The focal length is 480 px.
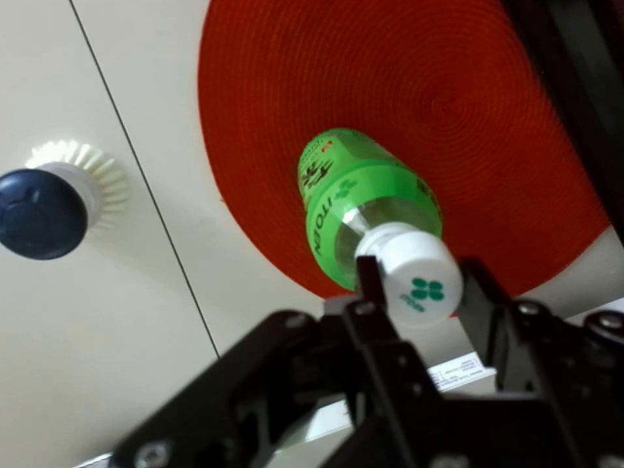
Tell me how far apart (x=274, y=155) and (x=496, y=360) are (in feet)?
0.872

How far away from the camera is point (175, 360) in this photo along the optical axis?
0.420 metres

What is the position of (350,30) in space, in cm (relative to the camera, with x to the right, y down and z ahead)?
(2.7, -14.5, 34.1)

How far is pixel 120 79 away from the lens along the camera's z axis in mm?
344

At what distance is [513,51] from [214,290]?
11.79 inches

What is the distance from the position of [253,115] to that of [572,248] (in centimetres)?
29.3

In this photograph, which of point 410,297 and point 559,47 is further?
point 559,47

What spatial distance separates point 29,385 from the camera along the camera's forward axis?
419mm

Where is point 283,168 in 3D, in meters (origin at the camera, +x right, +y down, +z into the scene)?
(-0.022, -0.051, 0.371)

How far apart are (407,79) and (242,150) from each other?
135 mm

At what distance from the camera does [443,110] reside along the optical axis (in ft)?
1.189

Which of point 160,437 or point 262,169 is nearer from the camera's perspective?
point 160,437

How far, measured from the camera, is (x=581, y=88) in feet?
1.015

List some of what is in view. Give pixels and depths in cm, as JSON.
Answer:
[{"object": "dark blue knob", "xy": [35, 214], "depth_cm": 29.2}, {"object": "white cap", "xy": [424, 286], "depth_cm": 16.3}]

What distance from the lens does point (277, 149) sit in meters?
0.365

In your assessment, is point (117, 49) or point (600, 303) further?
point (600, 303)

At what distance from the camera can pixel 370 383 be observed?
0.094 meters

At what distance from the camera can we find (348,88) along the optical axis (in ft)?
1.161
